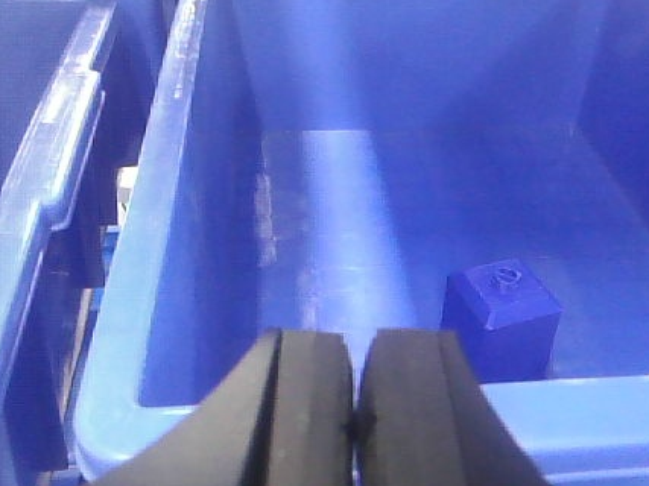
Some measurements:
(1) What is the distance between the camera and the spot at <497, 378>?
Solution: 398 mm, roughly.
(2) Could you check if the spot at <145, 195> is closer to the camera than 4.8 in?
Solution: No
